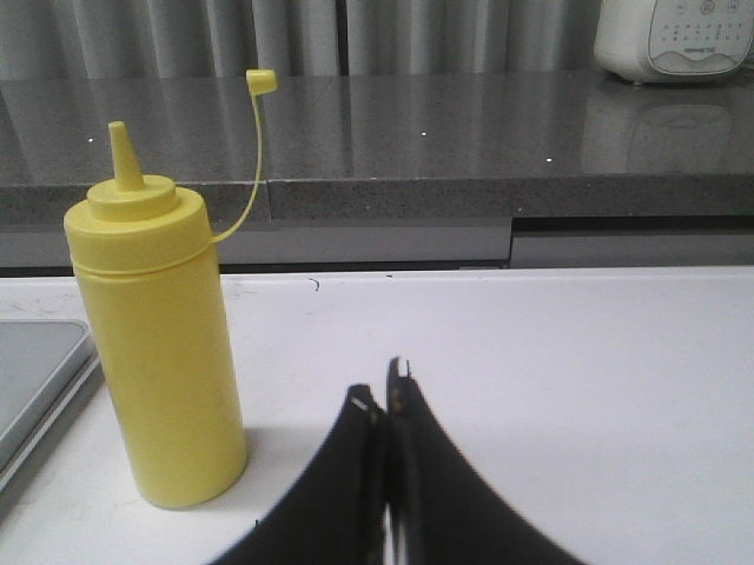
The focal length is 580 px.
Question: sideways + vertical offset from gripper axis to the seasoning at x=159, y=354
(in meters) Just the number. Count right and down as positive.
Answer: (-0.103, 0.061)

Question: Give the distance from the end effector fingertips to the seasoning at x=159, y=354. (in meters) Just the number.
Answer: 0.184

